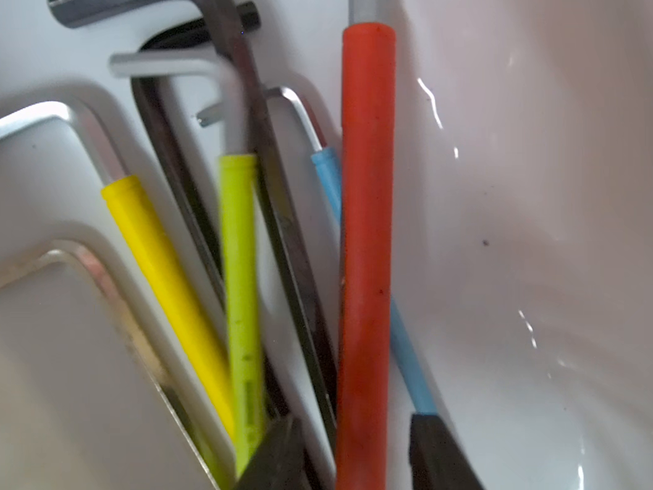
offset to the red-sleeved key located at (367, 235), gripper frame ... 0.00 meters to the right / 0.04 meters up / 0.03 meters forward.
